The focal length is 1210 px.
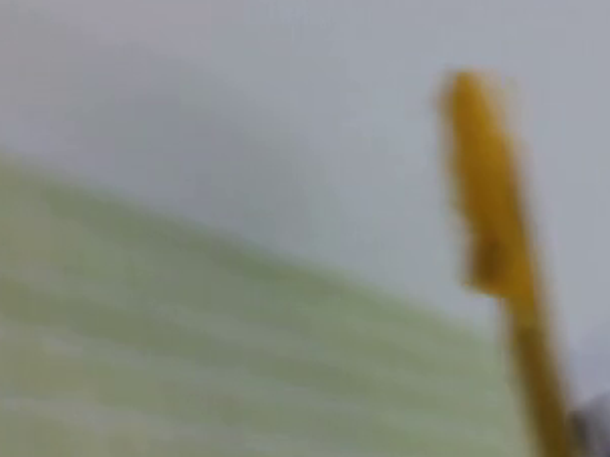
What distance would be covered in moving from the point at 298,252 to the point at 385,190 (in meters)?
0.073

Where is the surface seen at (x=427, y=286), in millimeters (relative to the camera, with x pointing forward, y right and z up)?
(887, 90, -43)

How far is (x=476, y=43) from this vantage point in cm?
69.2

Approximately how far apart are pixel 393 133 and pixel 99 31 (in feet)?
0.676

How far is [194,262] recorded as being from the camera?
0.771 m

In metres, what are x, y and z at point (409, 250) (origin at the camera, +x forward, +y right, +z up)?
(0.843, 0.073, -0.015)

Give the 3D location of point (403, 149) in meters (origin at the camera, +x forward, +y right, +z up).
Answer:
(0.751, 0.061, 0.049)

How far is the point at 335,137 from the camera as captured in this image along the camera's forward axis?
0.723 m

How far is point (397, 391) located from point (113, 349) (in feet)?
1.037

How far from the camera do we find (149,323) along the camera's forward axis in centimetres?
72.6

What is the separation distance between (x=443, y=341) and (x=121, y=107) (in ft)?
1.254

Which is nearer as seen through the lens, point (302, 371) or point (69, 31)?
point (69, 31)

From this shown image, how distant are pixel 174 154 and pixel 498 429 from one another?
47.6 cm

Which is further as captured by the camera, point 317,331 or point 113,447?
point 317,331

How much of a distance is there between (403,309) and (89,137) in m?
0.319

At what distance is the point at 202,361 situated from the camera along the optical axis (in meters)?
0.742

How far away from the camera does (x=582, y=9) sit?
69.4 centimetres

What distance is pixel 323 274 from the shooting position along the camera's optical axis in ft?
2.720

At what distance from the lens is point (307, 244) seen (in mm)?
798

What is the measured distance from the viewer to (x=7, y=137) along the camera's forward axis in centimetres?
64.9
